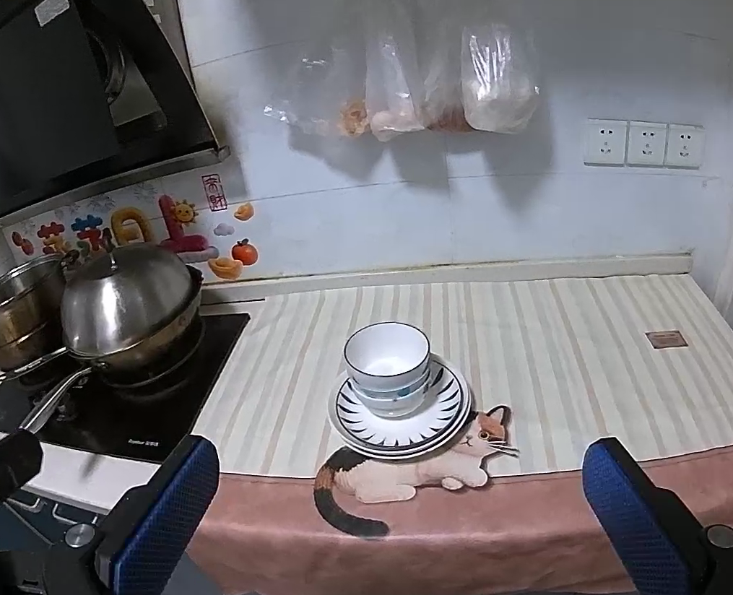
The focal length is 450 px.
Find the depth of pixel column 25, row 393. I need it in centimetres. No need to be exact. It's about 85 centimetres away.
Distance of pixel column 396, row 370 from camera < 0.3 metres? No.
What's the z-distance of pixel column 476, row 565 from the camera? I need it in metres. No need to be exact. It's 0.50 metres away.
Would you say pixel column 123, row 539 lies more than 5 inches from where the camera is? No.
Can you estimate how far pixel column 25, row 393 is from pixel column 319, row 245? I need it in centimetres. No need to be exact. Somewhere around 83 centimetres.
